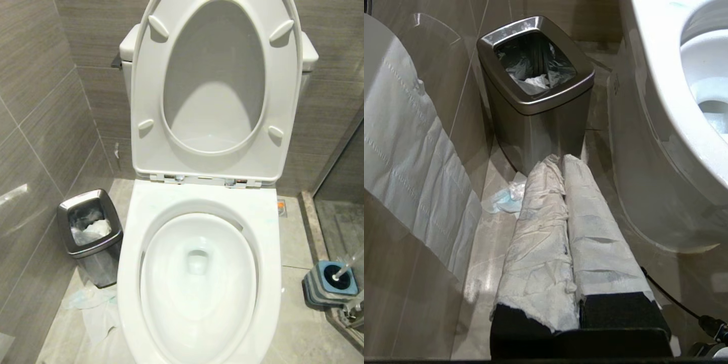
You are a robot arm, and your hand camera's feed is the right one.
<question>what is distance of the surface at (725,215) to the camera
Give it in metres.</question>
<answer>0.420</answer>
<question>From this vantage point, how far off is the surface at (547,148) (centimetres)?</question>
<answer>72.7</answer>
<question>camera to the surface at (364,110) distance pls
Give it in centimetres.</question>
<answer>18.7</answer>
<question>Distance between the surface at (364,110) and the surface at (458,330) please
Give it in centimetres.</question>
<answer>60.5</answer>
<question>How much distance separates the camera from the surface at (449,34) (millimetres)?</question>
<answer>543</answer>
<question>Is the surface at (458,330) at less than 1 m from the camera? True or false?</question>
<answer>True</answer>
